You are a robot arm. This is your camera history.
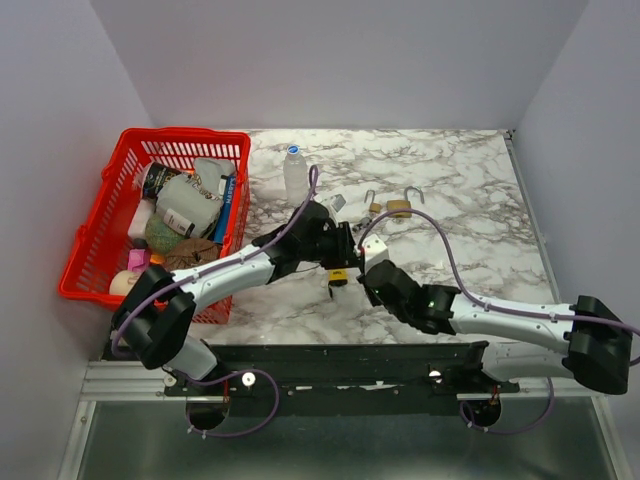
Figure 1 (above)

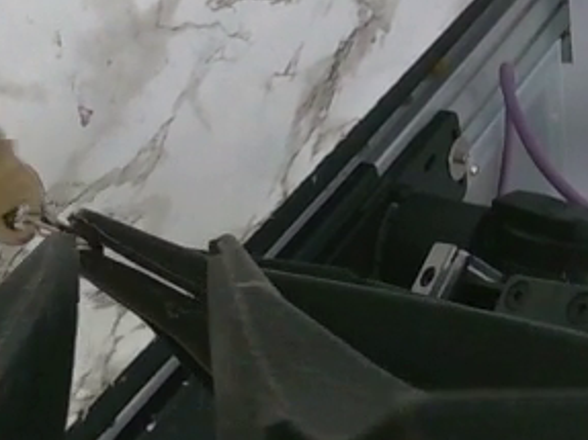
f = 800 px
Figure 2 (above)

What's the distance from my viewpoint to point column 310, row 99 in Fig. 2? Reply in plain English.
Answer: In camera coordinates, point column 310, row 99 in Fig. 2 has a depth of 16.2in.
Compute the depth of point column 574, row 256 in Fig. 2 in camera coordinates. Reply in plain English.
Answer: Point column 574, row 256 in Fig. 2 lies at roughly 15.5in from the camera.
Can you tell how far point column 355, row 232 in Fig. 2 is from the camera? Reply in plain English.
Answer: The picture puts point column 355, row 232 in Fig. 2 at a depth of 18.1in.
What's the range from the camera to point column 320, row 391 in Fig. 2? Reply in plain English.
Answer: From where the picture was taken, point column 320, row 391 in Fig. 2 is about 3.1in away.
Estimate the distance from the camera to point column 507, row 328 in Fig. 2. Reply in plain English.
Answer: Looking through the camera, point column 507, row 328 in Fig. 2 is about 5.8in away.
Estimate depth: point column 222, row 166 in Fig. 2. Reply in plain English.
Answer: In camera coordinates, point column 222, row 166 in Fig. 2 has a depth of 14.3in.
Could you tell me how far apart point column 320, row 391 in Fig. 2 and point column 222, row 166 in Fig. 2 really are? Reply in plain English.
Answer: The real-world distance between point column 320, row 391 in Fig. 2 and point column 222, row 166 in Fig. 2 is approximately 11.4in.
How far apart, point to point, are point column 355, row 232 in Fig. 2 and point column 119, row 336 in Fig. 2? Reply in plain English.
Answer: The estimated distance from point column 119, row 336 in Fig. 2 to point column 355, row 232 in Fig. 2 is 6.7in.
